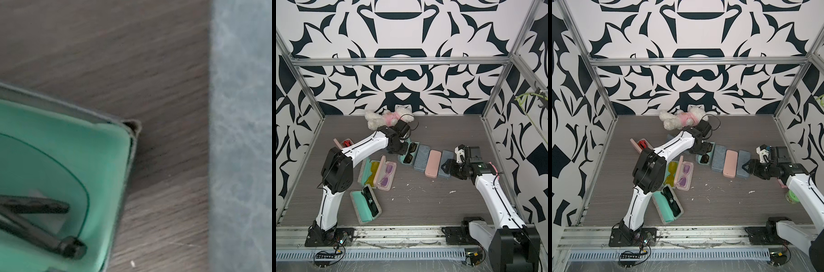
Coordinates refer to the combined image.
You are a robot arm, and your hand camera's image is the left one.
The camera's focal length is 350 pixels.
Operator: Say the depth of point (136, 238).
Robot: approx. 0.159 m
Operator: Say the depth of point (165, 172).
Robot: approx. 0.156 m
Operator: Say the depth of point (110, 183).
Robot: approx. 0.149 m
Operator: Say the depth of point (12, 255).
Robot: approx. 0.151 m
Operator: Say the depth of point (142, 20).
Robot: approx. 0.159 m
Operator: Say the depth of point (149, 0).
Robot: approx. 0.158 m
